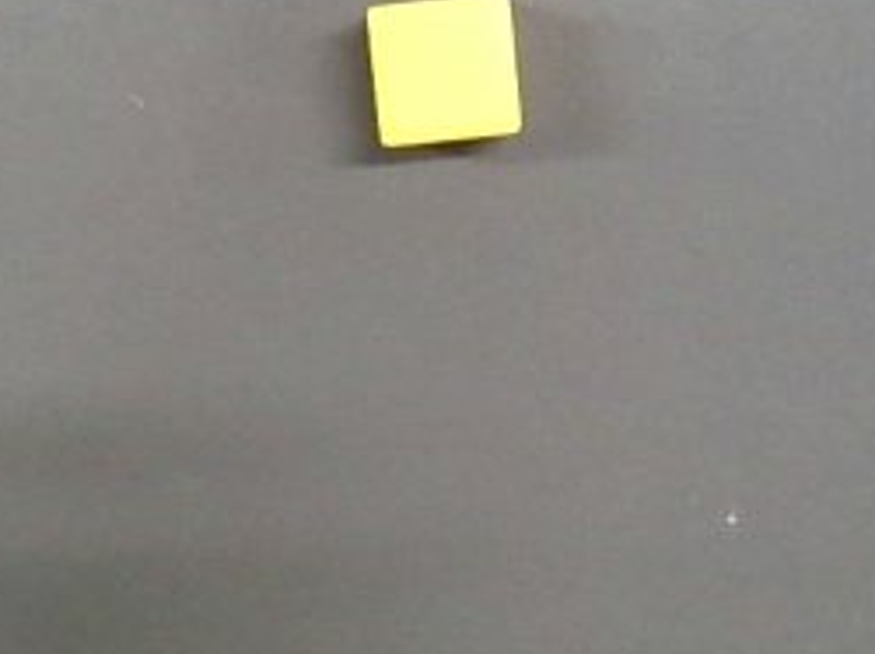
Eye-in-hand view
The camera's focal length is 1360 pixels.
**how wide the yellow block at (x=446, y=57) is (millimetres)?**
49 mm or so.

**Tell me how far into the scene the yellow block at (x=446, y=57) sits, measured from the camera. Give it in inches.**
I'd say 18.6 in.

